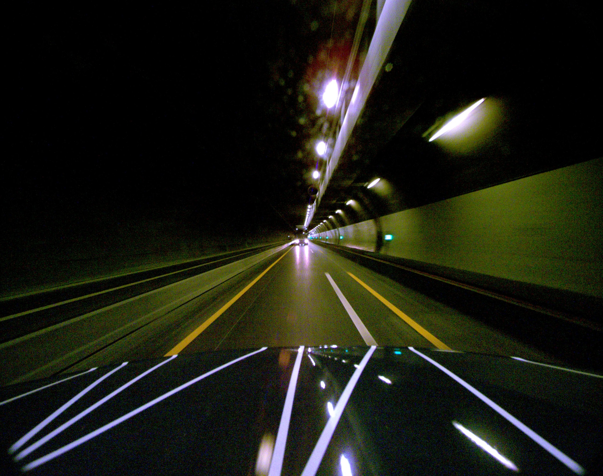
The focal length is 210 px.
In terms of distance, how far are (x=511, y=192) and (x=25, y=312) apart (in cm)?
1369

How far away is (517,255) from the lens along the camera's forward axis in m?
6.37

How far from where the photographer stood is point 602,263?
457cm

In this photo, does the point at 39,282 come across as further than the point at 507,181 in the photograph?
Yes

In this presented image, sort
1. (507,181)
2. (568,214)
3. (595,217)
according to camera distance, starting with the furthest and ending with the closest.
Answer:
(507,181) > (568,214) > (595,217)

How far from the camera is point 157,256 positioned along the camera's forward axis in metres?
14.8

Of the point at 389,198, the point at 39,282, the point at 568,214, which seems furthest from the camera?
the point at 389,198

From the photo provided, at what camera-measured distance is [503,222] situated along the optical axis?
268 inches

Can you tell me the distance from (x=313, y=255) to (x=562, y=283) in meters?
15.1

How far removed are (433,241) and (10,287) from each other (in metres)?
17.0

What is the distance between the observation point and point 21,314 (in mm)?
5203

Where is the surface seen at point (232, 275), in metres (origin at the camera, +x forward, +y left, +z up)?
(8.63, 2.84, -1.44)

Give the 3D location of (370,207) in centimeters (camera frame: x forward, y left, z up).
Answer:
(1783, -571, 278)

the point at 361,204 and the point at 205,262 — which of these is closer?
the point at 205,262

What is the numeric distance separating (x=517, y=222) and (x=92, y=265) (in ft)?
56.1

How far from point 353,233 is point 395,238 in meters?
12.8

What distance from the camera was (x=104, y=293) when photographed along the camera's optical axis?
7068 mm

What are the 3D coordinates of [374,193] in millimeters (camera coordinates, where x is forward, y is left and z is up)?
(15240, -5165, 3400)

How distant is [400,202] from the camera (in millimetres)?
12818

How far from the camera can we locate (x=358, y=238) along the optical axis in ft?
83.2

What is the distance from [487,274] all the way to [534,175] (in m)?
3.35

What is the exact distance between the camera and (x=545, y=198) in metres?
5.51

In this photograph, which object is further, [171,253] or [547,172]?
[171,253]
